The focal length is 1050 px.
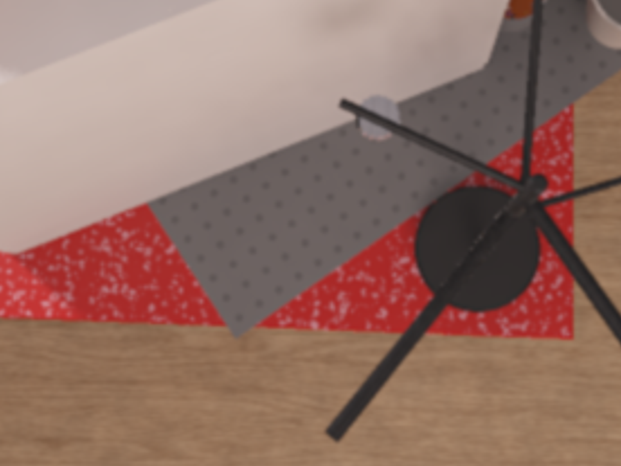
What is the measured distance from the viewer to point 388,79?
852 mm

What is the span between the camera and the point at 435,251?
36.23 inches

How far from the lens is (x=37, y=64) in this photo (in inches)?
21.42

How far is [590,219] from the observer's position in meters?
1.595

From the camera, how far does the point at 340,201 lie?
37.20 inches

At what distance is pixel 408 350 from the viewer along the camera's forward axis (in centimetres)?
60.3

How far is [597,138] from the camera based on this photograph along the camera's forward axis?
5.267 feet

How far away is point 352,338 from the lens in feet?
5.271

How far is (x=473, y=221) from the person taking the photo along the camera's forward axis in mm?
920

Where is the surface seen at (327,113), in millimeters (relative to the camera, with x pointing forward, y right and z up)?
(888, 14, 101)
